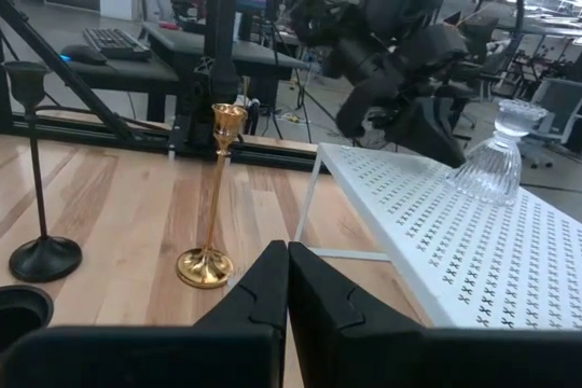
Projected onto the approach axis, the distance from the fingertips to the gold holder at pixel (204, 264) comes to 0.248 m.
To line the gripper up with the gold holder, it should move 0.068 m left and 0.156 m down.
